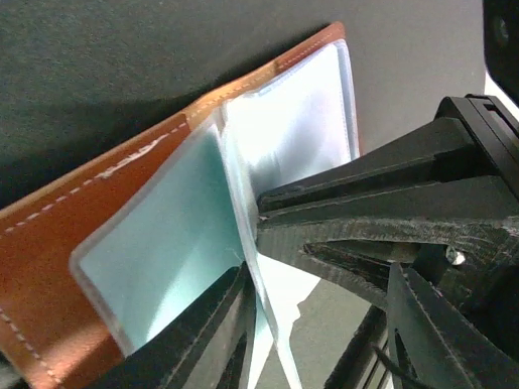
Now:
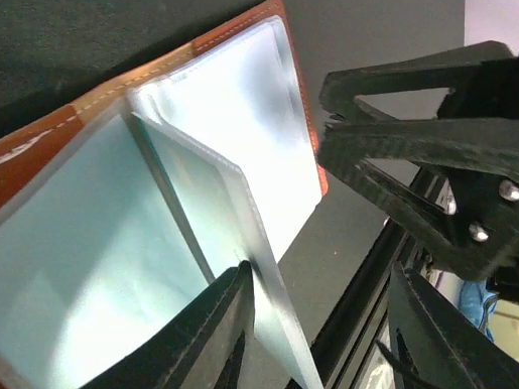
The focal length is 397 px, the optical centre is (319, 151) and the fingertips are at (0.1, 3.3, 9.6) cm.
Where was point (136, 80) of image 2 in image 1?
[230, 92]
